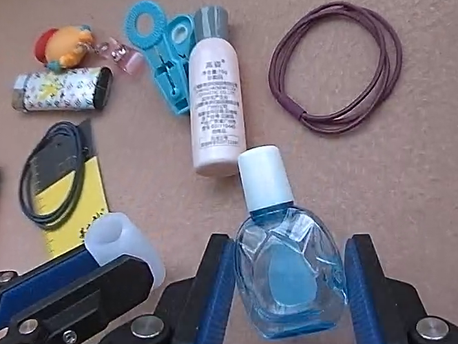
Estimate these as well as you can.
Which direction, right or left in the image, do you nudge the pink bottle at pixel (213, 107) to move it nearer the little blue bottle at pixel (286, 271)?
right
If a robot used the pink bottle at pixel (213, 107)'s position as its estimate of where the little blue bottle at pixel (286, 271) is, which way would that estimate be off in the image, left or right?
left
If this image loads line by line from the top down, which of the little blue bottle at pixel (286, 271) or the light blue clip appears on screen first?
the light blue clip
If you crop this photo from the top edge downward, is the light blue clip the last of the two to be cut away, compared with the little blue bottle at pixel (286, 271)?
no
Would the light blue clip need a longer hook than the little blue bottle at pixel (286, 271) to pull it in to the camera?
yes
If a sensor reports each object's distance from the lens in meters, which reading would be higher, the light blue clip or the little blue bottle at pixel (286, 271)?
the light blue clip
